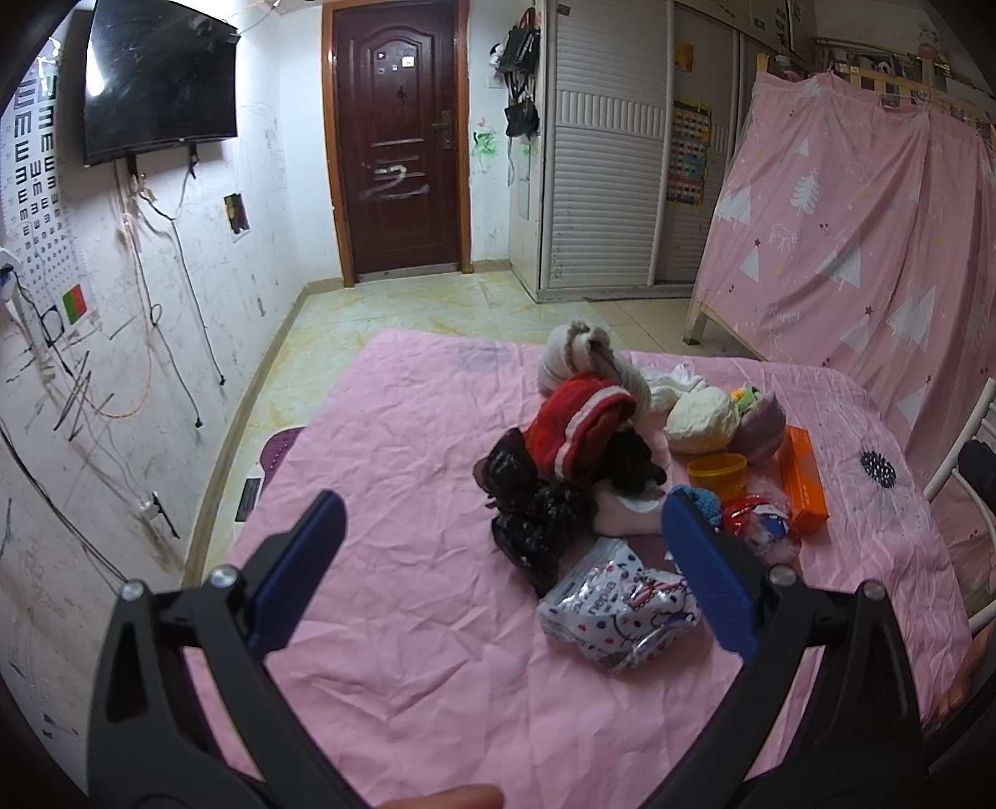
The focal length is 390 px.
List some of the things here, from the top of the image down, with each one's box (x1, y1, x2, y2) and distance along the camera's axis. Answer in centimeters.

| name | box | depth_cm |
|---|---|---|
| dark red door | [336, 2, 459, 273] | 187.9 |
| red striped cloth | [524, 372, 636, 484] | 20.1 |
| orange box | [779, 426, 829, 534] | 20.2 |
| black plastic bag | [474, 429, 593, 597] | 18.6 |
| yellow plastic bowl | [687, 454, 747, 502] | 20.2 |
| red plastic package | [723, 495, 801, 565] | 16.8 |
| white patterned plastic bag | [538, 538, 701, 673] | 14.2 |

